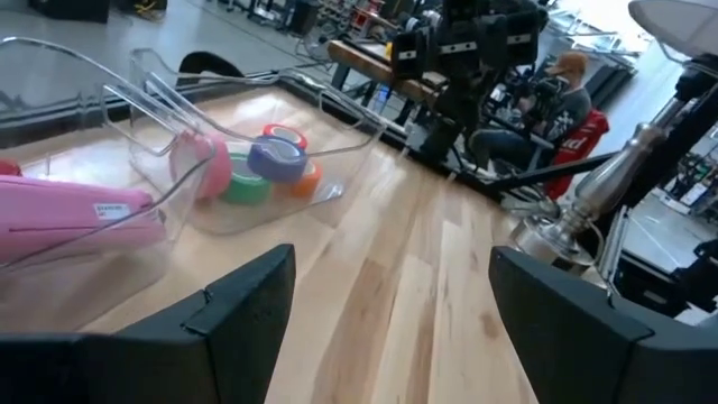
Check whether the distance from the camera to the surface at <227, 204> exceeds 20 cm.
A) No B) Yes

B

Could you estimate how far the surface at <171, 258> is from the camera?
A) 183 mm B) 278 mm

B

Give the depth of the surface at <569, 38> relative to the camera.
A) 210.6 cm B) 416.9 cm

B

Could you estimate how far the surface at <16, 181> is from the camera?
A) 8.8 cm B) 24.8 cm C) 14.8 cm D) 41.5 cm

C

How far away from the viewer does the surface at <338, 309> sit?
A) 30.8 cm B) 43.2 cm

A

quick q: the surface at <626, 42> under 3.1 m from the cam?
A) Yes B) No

B

